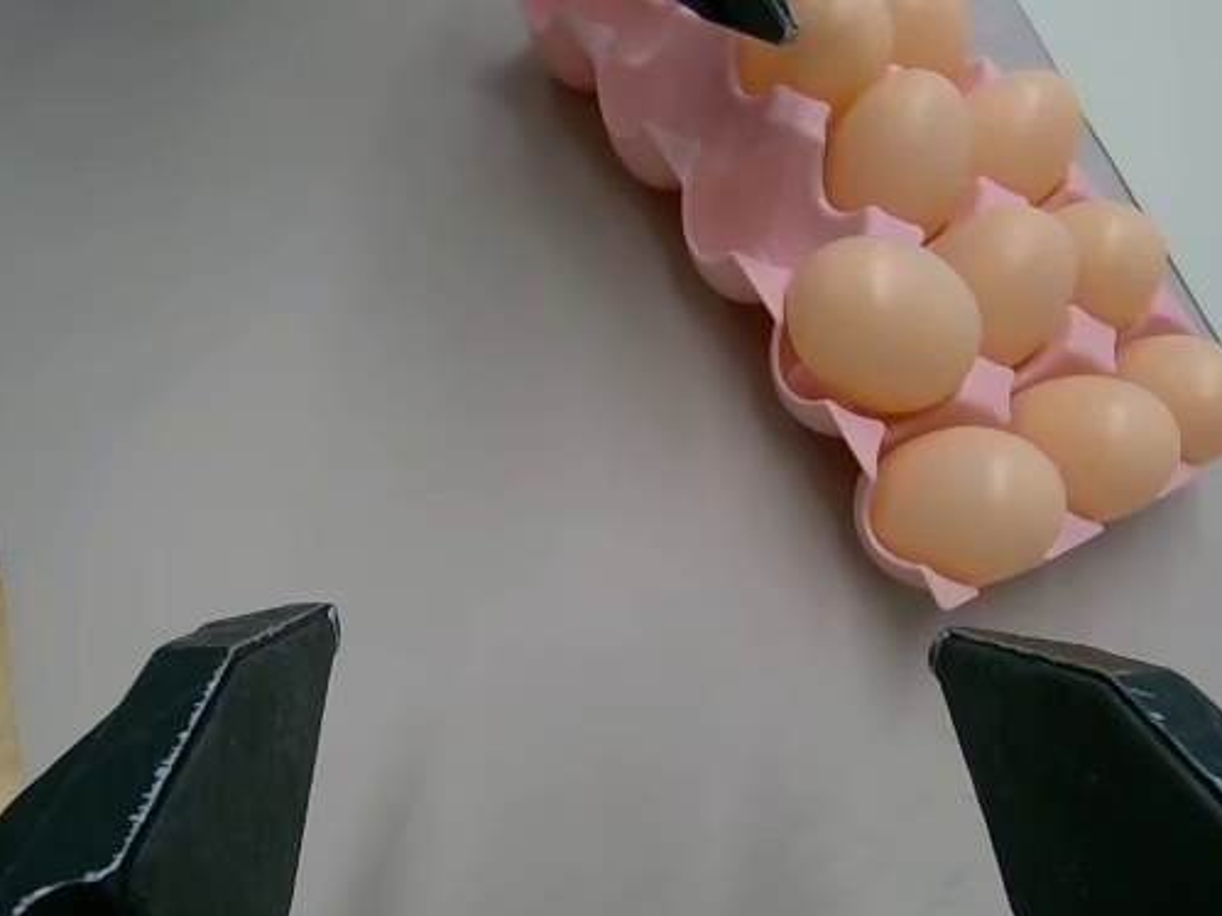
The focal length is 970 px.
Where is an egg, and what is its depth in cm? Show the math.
Location: (880, 317)
Opposite edges: (787, 325), (978, 325)
Span in pixels = 978 − 787 = 191 px
Actual span ≈ 4.4 cm
Depth = focal length × actual span / span in pixels = 970 × 4.4 / 191 = 22.3 cm
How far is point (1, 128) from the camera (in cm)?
24.2
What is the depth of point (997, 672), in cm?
8.9
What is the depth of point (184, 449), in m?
0.218
